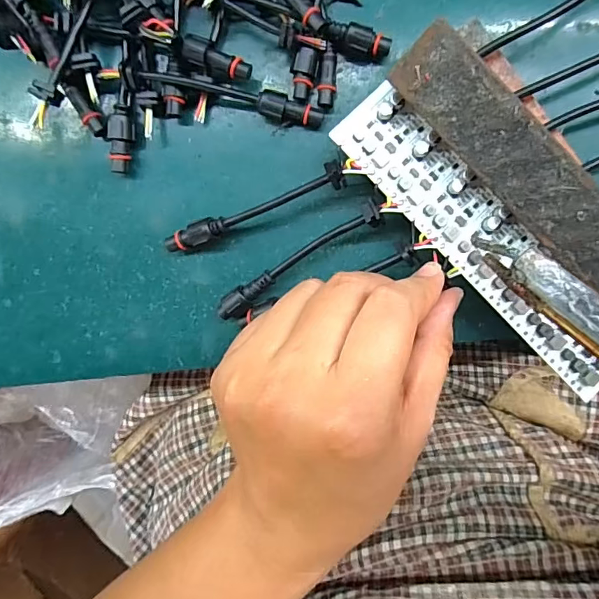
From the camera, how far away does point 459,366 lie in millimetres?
328

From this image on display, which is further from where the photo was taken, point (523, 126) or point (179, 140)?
point (179, 140)

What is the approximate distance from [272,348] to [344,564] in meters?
0.15

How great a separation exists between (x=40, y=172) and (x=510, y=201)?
23.2cm

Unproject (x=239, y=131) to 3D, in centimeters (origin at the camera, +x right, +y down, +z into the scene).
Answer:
(-3.0, -8.7, 22.9)

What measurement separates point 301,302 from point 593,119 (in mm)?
182

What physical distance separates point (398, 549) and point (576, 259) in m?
0.17

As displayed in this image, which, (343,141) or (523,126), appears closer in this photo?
(523,126)

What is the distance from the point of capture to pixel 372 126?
0.658 feet

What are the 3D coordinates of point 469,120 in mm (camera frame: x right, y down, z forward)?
(70, -74, 175)

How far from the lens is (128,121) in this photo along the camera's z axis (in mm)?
227

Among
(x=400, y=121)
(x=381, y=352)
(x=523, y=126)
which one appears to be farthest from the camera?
(x=400, y=121)

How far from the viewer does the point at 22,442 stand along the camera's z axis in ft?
2.13

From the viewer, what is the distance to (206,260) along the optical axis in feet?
0.79

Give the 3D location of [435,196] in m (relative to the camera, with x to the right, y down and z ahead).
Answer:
(0.064, -0.048, 0.202)

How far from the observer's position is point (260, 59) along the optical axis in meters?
0.22

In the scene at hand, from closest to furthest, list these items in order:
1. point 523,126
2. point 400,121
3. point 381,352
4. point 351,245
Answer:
1. point 381,352
2. point 523,126
3. point 400,121
4. point 351,245

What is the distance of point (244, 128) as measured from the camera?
22.9 cm

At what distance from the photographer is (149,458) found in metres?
0.39

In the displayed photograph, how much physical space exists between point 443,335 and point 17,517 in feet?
1.74

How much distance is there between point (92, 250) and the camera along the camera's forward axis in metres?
0.25

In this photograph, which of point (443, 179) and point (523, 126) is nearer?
point (523, 126)

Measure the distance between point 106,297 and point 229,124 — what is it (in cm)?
11.1
